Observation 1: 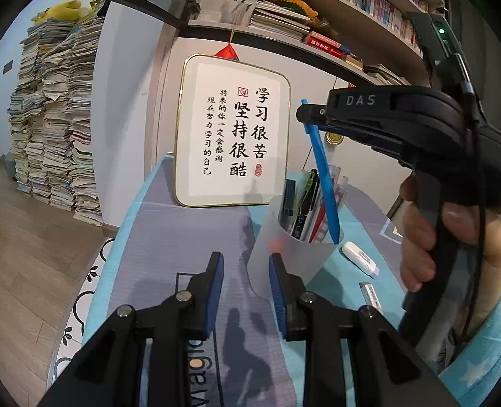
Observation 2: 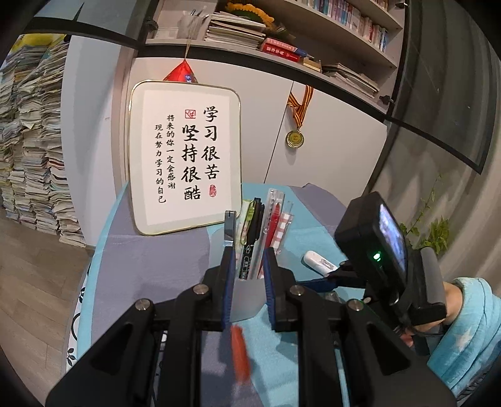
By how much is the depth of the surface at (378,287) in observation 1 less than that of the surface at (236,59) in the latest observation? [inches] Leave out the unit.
8.6

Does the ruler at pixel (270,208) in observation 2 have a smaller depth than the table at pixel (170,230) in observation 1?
Yes

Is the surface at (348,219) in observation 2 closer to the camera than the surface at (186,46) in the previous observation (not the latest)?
Yes

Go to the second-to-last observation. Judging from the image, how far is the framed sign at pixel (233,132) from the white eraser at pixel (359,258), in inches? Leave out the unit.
10.9

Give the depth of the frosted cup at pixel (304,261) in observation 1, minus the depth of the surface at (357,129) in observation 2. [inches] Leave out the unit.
-19.6

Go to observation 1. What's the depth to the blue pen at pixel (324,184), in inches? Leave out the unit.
6.4

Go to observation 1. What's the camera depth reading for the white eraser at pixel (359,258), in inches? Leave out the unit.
10.7

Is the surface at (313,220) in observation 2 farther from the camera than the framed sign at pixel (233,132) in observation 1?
Yes

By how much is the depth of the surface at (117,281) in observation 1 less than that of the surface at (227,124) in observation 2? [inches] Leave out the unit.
5.9

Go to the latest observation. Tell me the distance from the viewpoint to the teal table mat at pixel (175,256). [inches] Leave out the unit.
9.8

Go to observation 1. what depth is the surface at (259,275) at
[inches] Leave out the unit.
7.6

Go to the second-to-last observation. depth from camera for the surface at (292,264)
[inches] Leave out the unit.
6.4

